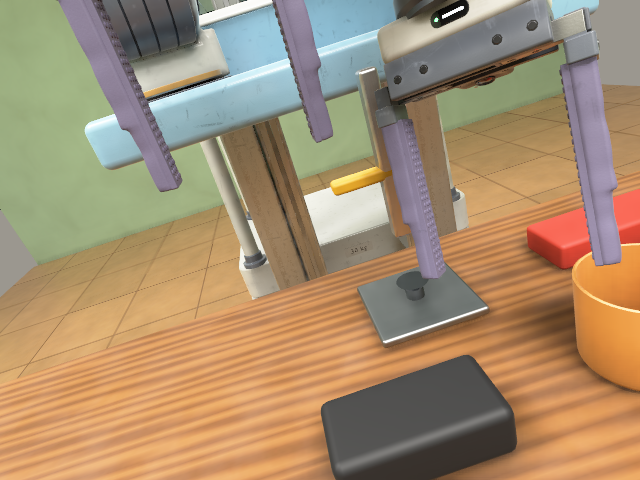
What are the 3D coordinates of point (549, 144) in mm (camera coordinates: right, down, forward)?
(1522, -633, 2672)

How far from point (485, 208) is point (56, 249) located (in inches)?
137.95

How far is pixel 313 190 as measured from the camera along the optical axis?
10.618 feet

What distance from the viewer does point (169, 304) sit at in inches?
86.04

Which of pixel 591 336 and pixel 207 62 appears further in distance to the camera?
pixel 207 62

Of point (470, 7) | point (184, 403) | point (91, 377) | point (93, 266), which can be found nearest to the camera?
point (470, 7)

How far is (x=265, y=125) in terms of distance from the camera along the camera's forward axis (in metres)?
0.640

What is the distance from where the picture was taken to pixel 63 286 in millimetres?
2911

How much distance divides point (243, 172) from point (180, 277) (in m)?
1.973

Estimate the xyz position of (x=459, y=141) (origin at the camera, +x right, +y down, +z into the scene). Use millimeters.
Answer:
(1138, -803, 3286)

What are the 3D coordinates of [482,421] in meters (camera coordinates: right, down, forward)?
(0.083, 0.093, 0.206)

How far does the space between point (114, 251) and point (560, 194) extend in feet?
10.439

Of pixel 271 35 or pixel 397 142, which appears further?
pixel 271 35

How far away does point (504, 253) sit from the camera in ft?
1.271

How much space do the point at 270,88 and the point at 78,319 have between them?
8.041ft

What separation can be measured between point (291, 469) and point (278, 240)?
491mm

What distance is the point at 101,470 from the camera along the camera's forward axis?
0.291 metres

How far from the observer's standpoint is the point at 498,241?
0.409 metres

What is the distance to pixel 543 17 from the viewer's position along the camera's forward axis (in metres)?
0.180

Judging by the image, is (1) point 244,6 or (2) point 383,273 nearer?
(2) point 383,273

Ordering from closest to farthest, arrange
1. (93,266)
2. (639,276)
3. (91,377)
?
(639,276) < (91,377) < (93,266)

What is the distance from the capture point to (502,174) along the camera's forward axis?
8.062 ft

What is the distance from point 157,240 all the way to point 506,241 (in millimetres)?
3203
